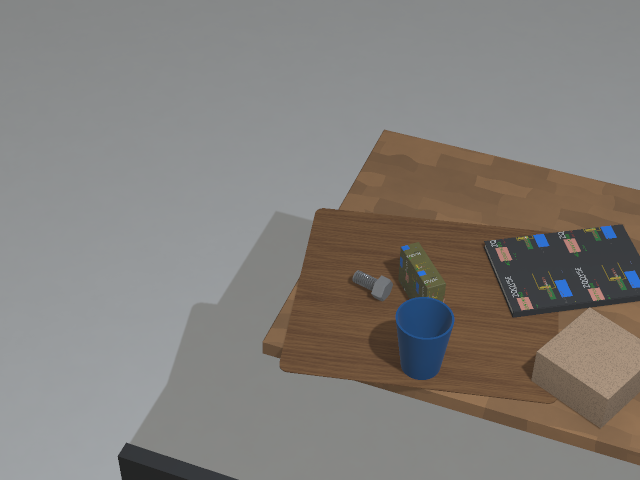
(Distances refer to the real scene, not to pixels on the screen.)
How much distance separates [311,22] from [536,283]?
2016mm

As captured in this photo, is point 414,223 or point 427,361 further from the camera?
point 414,223

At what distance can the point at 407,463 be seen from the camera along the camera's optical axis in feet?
7.950

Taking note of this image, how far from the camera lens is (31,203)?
3004mm

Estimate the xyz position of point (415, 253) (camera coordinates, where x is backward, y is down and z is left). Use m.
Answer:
(-1.730, 0.019, -0.137)

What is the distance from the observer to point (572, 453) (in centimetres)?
244.4

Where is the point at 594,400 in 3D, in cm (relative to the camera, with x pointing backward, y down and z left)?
(-156.6, 20.9, -35.8)

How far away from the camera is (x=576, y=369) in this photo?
1581mm

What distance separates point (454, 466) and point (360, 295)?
78.2 cm

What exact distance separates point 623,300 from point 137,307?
1311 mm

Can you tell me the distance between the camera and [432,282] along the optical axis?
1.686 meters

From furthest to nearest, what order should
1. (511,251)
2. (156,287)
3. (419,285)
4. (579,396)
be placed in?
1. (156,287)
2. (511,251)
3. (419,285)
4. (579,396)

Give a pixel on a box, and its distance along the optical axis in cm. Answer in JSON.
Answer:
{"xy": [590, 367], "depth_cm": 158.4}

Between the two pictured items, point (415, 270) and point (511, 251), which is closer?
point (415, 270)

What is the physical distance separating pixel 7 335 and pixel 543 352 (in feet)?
4.801

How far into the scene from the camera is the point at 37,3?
3692mm

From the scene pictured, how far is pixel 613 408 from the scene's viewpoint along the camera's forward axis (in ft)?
5.189

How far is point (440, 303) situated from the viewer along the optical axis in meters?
1.624

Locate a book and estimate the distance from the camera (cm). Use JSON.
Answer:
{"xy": [566, 270], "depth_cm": 178.9}
